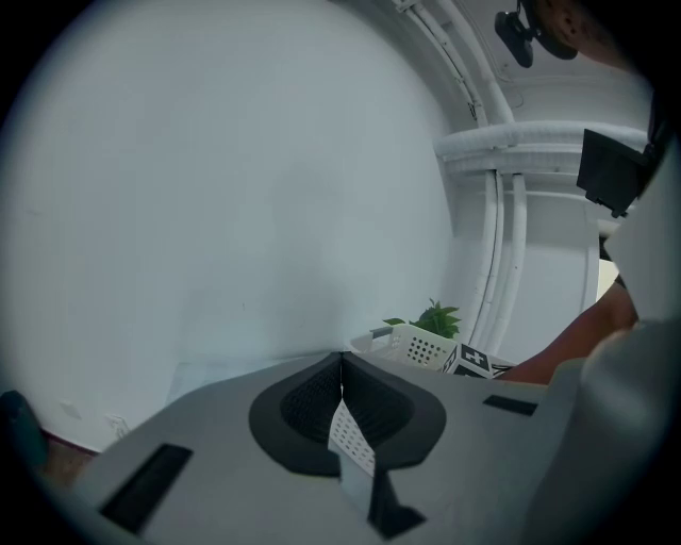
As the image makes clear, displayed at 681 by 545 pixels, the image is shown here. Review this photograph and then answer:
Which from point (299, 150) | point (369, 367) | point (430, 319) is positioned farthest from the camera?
point (430, 319)

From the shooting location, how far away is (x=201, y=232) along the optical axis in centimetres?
31.2

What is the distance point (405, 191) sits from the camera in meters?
0.71

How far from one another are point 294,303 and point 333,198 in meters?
0.37

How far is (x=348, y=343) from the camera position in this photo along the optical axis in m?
0.25

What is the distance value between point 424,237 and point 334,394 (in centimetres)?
97.8

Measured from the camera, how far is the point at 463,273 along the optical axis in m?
1.12

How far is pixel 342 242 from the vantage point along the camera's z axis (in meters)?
0.55

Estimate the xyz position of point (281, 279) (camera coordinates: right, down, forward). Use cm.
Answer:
(-17.2, 1.7, 45.3)

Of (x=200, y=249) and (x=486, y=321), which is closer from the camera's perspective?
(x=200, y=249)

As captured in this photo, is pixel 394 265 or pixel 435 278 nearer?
pixel 394 265

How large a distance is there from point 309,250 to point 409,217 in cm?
56.6

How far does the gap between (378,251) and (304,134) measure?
50.8 cm

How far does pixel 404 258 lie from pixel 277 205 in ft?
2.11

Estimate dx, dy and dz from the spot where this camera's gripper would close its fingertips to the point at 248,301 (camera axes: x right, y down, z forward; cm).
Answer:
(-26.3, 2.5, 29.8)

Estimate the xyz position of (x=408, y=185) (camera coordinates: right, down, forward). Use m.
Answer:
(0.342, -0.445, 0.720)

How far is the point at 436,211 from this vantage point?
3.078 feet

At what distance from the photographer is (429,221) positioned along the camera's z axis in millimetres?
894

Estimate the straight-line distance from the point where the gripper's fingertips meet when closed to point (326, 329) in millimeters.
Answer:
496

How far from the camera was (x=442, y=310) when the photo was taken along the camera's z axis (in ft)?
1.68

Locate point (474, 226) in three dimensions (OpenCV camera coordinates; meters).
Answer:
(1.100, -0.390, 1.073)

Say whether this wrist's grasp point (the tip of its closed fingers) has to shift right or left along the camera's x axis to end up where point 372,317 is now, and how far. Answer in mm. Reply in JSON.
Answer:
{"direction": "right", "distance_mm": 143}

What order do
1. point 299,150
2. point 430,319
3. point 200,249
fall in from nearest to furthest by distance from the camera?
point 200,249 → point 299,150 → point 430,319

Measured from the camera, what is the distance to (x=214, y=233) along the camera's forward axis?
0.33m

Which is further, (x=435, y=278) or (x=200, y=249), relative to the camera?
(x=435, y=278)

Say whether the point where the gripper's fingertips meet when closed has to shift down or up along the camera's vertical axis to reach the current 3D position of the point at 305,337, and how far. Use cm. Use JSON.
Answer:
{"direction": "down", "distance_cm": 17.3}

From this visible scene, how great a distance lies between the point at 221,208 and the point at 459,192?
5.567 ft
